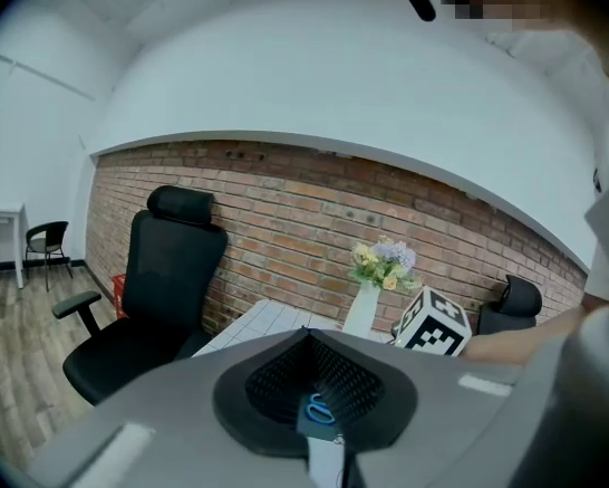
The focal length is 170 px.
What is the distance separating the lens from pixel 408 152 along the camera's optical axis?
479 millimetres

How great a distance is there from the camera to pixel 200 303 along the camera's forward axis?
67.0 centimetres

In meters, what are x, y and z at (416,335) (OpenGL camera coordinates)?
(0.120, -0.098, -0.147)

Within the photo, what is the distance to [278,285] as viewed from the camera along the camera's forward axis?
71.6cm

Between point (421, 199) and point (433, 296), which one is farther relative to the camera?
point (421, 199)

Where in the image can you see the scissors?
(317, 409)

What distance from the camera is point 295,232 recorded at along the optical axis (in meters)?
0.697

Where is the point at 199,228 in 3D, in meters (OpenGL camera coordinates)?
(-0.490, 0.073, -0.710)

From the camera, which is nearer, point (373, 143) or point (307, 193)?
point (373, 143)

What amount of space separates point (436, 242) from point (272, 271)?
71.0cm

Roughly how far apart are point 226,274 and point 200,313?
0.730 ft

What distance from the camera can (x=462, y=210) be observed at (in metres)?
0.563

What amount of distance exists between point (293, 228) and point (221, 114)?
0.619 metres

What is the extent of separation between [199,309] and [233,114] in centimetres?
87.6

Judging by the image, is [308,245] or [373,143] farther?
[308,245]

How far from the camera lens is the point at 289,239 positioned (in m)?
0.702

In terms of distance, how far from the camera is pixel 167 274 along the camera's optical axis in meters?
0.641

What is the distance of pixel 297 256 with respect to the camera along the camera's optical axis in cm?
69.8
